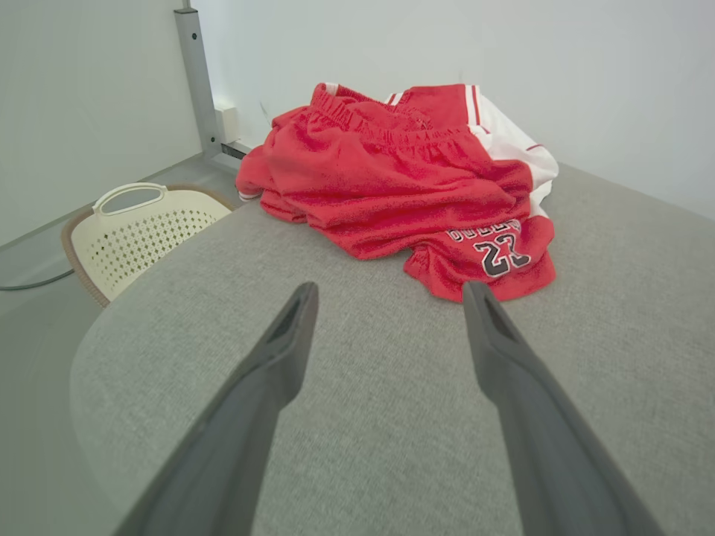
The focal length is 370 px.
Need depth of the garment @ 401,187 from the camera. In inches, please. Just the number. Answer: 9.6
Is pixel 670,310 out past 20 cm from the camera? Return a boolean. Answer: true
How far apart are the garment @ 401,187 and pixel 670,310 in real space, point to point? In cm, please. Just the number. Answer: 21.4
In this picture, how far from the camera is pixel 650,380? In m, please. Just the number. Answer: 0.197
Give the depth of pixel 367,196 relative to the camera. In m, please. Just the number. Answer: 0.250
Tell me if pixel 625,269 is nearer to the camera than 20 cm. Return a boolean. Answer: false
